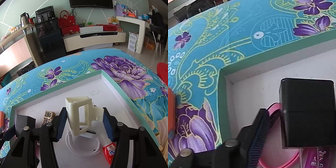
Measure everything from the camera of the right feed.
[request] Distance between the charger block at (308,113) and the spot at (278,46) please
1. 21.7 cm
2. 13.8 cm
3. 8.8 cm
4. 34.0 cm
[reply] 3. 8.8 cm
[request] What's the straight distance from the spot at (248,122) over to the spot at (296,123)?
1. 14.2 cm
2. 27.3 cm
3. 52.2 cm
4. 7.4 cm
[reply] 4. 7.4 cm
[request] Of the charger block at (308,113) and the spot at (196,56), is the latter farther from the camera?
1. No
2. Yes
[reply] 2. Yes
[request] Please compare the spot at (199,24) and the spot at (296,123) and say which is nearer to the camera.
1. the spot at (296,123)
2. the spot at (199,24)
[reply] 1. the spot at (296,123)
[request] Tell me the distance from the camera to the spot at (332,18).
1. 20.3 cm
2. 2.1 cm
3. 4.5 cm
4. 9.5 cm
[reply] 1. 20.3 cm
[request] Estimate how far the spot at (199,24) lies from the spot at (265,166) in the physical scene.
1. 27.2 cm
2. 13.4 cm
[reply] 1. 27.2 cm
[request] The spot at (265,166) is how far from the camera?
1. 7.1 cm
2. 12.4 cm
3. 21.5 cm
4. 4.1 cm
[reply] 2. 12.4 cm
